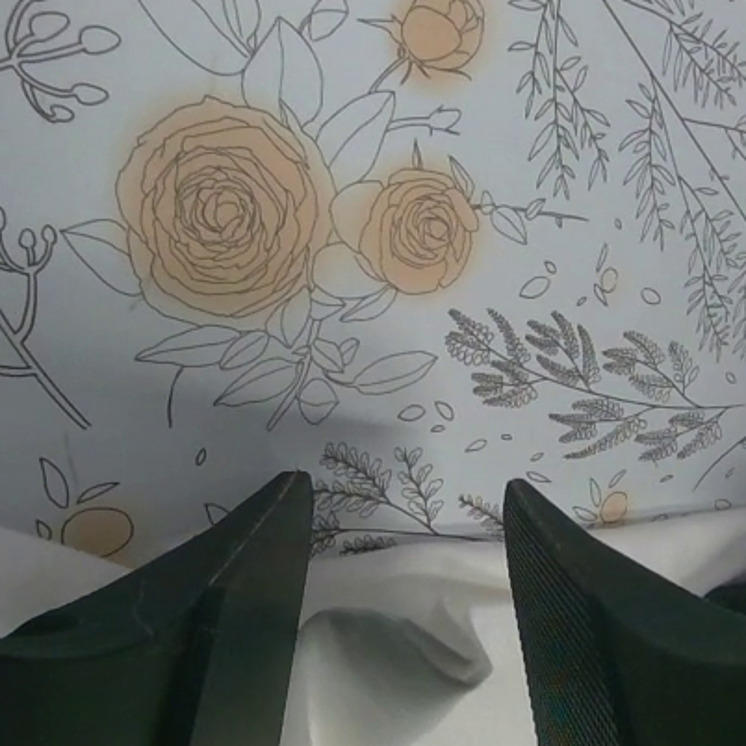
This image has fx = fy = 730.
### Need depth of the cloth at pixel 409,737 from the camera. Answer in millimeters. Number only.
182

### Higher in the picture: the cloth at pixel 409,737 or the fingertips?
the fingertips

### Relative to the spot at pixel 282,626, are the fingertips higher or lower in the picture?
higher

